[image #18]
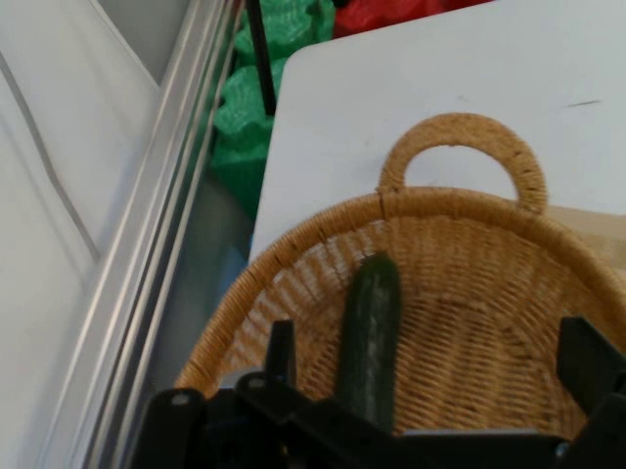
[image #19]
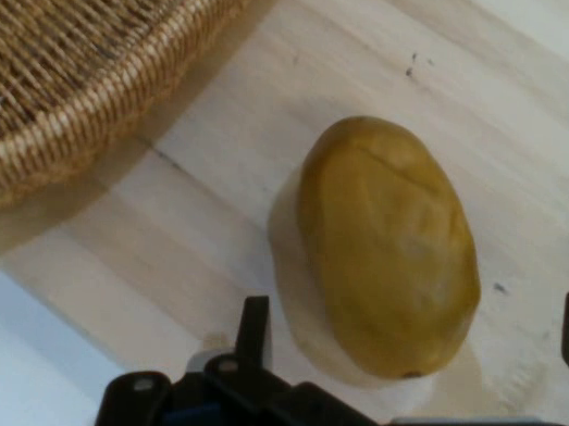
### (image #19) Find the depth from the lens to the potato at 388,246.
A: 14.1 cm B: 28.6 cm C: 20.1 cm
C

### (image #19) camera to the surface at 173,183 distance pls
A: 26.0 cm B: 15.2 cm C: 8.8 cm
A

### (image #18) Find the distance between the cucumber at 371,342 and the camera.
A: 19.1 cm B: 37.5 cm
B

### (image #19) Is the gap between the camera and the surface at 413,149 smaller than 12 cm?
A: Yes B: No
B

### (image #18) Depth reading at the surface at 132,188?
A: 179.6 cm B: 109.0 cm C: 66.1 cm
C

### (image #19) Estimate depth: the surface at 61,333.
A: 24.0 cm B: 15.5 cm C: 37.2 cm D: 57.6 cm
A

